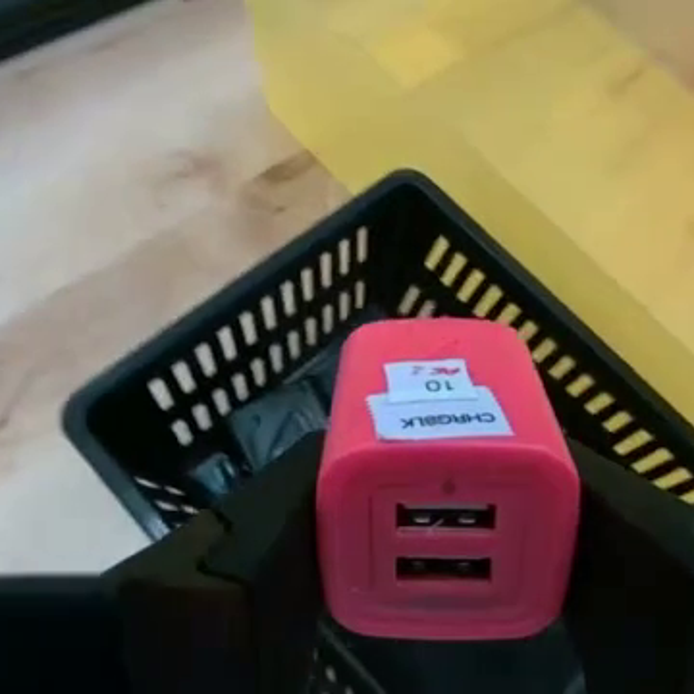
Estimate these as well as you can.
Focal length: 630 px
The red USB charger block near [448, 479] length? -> 5.0 centimeters.
